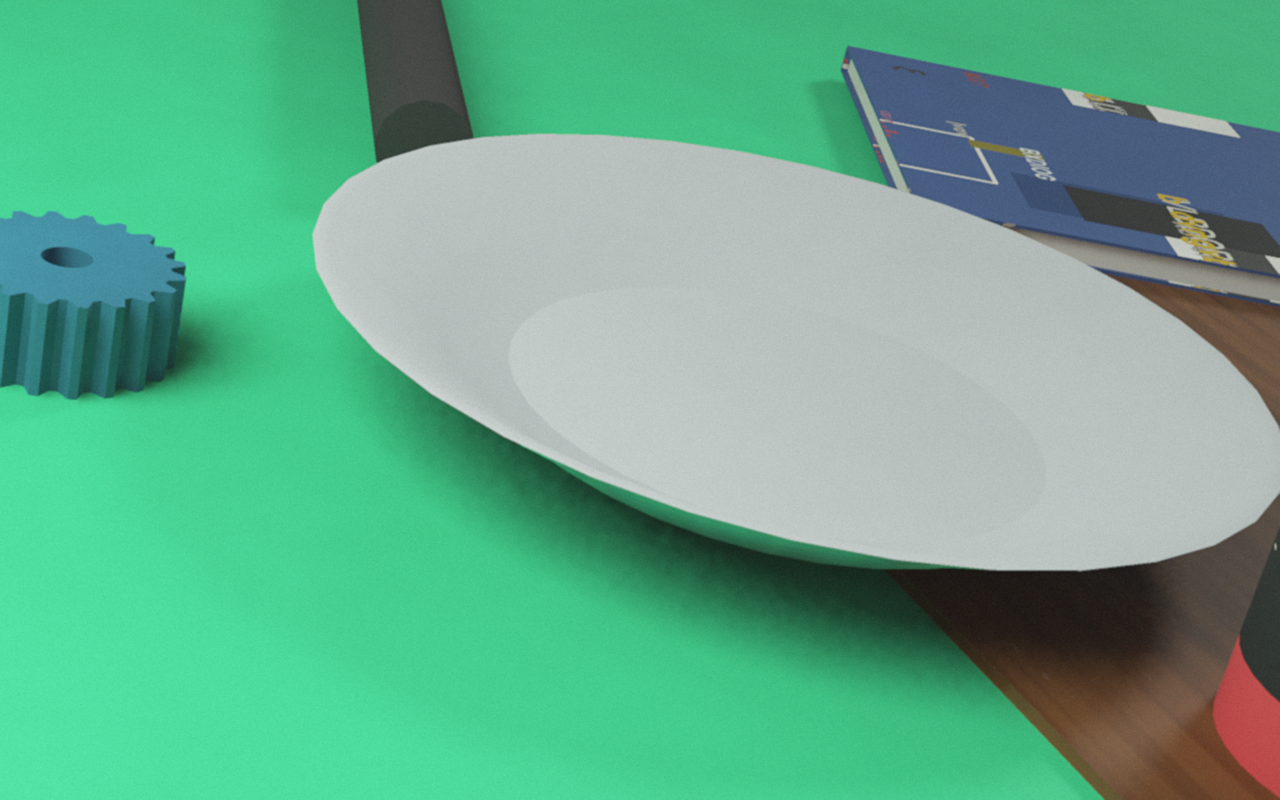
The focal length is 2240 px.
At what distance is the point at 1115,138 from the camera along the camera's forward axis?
70.6cm

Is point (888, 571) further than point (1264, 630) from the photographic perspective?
Yes

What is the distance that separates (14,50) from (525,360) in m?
0.21

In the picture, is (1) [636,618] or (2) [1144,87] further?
(2) [1144,87]

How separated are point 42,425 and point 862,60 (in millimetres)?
380

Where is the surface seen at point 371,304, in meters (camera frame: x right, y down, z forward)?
(-0.052, -0.019, 0.436)

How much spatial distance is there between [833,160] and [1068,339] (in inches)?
6.35

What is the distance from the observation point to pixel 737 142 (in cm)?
65.9

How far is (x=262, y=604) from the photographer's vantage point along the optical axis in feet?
1.23

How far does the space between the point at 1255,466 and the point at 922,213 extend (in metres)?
0.13

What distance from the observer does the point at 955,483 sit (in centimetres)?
45.9

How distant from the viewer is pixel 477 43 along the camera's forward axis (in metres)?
0.69

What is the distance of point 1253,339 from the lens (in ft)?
1.94

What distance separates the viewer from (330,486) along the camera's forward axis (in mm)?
415

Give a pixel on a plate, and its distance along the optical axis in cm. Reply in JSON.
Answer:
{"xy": [797, 355], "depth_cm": 50.3}

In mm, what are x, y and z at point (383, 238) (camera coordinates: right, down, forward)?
(-54, -34, 472)

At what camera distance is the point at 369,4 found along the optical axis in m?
0.64

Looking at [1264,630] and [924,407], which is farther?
[924,407]
